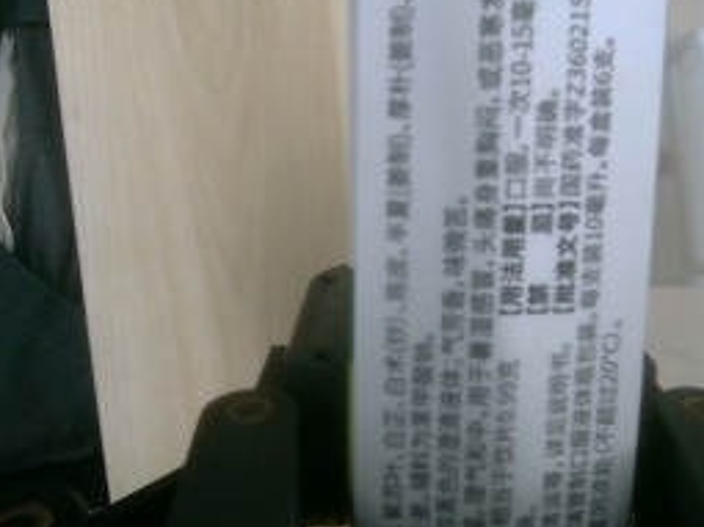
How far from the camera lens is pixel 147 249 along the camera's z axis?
0.823 feet

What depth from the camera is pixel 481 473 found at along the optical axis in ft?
0.218

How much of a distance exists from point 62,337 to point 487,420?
32.2 centimetres

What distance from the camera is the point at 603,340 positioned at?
0.065 m

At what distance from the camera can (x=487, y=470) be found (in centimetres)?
6.7

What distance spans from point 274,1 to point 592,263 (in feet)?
0.701

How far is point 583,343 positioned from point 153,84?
8.80 inches

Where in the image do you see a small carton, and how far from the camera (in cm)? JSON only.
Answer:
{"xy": [509, 257], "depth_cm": 6.2}

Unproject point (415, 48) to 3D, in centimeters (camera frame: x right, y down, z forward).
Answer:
(0.6, -2.1, 5.9)

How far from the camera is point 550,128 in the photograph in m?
0.060

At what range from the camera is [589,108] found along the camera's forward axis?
0.196 ft

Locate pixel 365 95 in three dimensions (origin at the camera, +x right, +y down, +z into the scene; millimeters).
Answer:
(1, -17, 61)

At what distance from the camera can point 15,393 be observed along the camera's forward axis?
0.342 meters

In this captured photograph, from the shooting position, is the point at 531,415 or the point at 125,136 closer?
the point at 531,415

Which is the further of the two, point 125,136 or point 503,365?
point 125,136

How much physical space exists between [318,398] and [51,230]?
307mm

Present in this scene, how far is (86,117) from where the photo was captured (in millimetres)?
246

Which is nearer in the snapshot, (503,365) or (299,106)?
(503,365)
